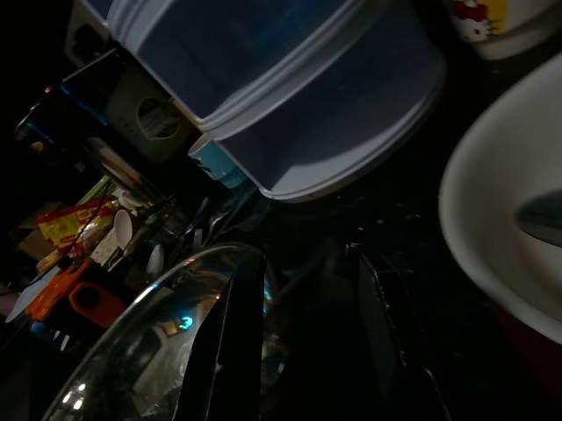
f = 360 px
Depth-wise, which is further back, the spot at column 206, row 224 or the spot at column 79, row 311? Tell me briefly. Answer: The more distant is the spot at column 206, row 224.
Could you estimate how far the spot at column 145, row 186 is from the camera? (in inches) Tell me briefly. Answer: The depth is 21.7 in.
Looking at this photo, what's the depth of the spot at column 350, row 193? (in inches) Tell me briefly. Answer: It's roughly 12.3 in from the lens.
What is the distance between the spot at column 158, row 58 and the spot at column 79, row 311, measured point to point? (in inches) Tell me briefly. Answer: Around 11.0 in, point to point.
